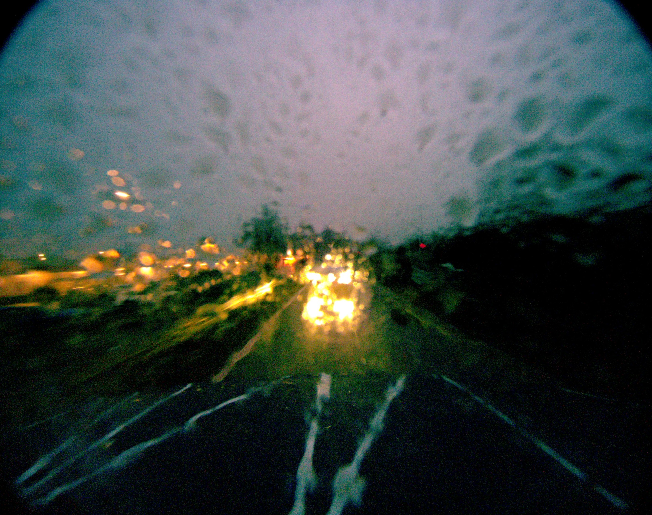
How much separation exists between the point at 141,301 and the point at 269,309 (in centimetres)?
1643

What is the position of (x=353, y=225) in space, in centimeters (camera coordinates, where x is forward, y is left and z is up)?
(6217, -702, 943)

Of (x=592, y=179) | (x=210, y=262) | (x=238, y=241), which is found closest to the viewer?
(x=592, y=179)

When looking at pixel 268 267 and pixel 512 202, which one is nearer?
pixel 512 202

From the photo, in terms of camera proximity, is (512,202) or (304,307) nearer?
(512,202)

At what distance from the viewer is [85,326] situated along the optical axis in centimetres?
1186

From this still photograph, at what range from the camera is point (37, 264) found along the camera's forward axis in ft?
88.3

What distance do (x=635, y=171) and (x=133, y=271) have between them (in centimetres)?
5347

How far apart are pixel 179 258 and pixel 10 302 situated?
2559 cm

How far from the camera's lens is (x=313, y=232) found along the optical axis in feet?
102

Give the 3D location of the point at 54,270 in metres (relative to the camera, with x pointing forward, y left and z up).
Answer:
(28.34, 33.72, -1.35)

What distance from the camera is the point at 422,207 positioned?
98.7 ft

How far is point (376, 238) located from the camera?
19.6 m

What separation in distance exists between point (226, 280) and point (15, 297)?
2303cm

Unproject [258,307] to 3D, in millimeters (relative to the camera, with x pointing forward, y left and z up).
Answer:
(8520, 2565, -1760)

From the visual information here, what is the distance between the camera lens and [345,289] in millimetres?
12143

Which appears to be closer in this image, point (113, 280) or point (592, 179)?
point (592, 179)

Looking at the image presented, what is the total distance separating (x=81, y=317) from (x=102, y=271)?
101 ft

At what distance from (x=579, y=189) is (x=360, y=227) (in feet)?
196

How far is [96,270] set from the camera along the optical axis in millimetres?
34907

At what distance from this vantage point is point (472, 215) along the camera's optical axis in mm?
4320

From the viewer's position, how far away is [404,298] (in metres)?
8.20

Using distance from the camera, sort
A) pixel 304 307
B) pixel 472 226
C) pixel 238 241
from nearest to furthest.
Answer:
pixel 472 226
pixel 304 307
pixel 238 241
